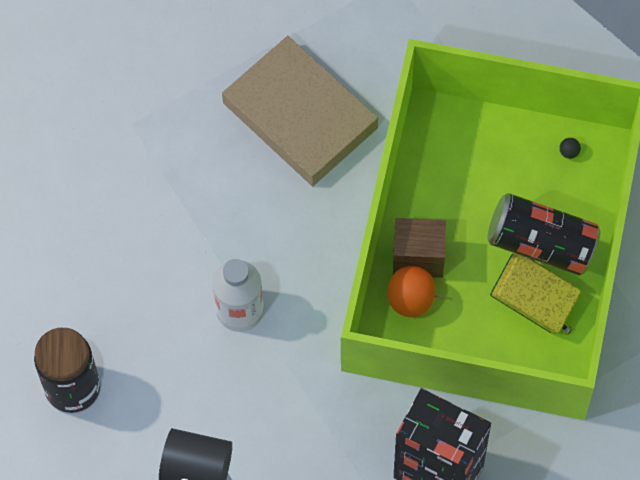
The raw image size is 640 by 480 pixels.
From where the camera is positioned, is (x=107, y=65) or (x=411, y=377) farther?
(x=107, y=65)

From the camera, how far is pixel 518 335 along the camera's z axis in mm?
2943

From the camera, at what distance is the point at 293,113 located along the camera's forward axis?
3027mm

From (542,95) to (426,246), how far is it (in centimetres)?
25.8

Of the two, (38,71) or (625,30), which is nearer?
(38,71)

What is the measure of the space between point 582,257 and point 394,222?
0.859 ft

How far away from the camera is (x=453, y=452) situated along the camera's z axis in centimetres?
270.8

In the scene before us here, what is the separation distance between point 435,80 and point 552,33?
0.587 feet

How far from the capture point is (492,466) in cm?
288.3

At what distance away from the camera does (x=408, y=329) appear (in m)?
2.947

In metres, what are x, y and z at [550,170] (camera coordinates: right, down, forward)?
(0.289, -0.087, 3.026)

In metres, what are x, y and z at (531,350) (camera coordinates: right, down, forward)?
(0.257, 0.134, 2.935)

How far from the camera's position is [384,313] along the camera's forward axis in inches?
116.35

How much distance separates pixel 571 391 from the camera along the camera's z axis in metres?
2.819

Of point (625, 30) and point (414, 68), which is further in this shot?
point (625, 30)

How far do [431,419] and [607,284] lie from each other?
28.6cm

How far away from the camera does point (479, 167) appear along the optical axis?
3029 millimetres

